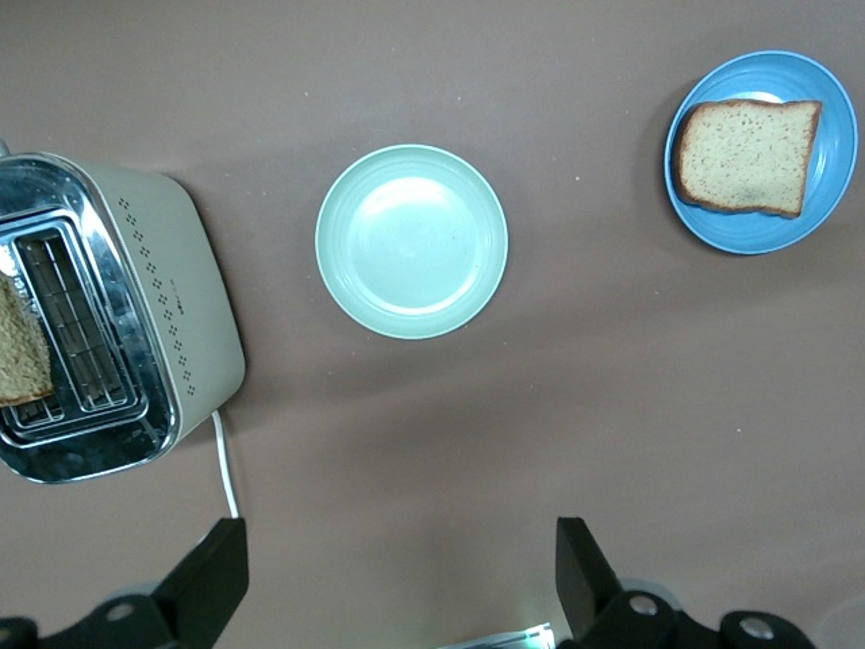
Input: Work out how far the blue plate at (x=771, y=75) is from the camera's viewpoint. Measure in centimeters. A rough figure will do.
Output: 53 centimeters.
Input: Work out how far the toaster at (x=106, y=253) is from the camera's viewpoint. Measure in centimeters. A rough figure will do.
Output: 38 centimeters.
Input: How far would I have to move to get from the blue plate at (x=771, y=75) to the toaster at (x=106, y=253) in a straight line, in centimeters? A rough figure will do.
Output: 64 centimeters.
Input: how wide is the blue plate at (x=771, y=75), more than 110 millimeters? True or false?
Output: True.
